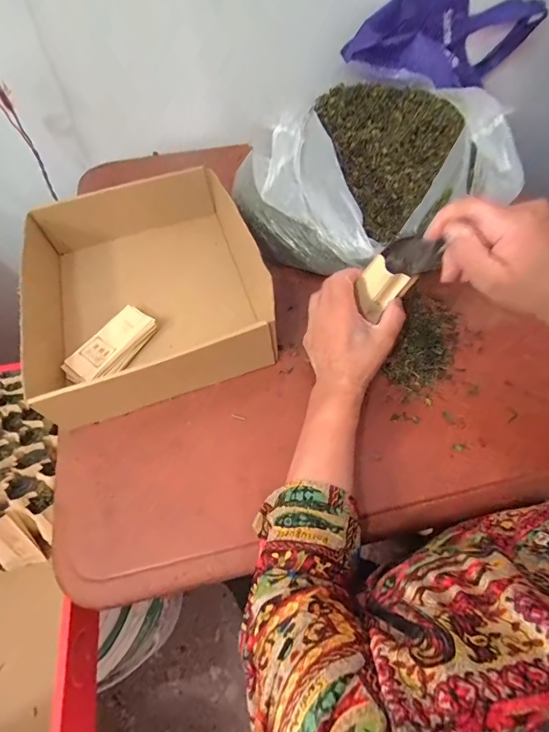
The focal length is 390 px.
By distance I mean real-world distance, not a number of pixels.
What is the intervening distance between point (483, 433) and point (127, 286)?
19.52 inches

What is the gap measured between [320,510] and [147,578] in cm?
19.7

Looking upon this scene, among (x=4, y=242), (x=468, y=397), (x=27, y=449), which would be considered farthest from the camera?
(x=4, y=242)

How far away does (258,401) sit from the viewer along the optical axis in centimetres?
46.4

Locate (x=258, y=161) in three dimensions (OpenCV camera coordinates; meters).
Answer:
(-0.021, -0.275, 0.524)

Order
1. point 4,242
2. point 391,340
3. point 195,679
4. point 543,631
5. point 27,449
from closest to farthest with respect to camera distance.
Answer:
point 543,631
point 391,340
point 27,449
point 4,242
point 195,679

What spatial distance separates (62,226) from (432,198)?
1.754 ft

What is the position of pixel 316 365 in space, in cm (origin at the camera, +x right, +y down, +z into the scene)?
(4.5, -0.1, 41.8)

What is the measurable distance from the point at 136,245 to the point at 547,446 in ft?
1.93

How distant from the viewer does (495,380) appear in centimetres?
46.0

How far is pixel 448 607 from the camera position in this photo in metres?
0.23

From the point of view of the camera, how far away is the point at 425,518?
40.1 centimetres

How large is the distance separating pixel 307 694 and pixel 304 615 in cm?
5.9

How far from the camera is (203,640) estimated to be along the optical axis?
915mm

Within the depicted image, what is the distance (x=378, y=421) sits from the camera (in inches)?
17.59

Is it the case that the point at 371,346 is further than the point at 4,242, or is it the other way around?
the point at 4,242

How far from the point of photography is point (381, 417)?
17.58 inches

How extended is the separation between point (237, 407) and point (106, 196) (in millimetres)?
382

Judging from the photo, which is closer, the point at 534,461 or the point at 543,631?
the point at 543,631

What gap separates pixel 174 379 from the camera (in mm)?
481

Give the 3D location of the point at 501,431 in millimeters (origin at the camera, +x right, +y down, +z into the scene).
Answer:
(254, 73, 434)

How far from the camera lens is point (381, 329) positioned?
1.278ft

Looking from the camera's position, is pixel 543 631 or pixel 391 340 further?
pixel 391 340
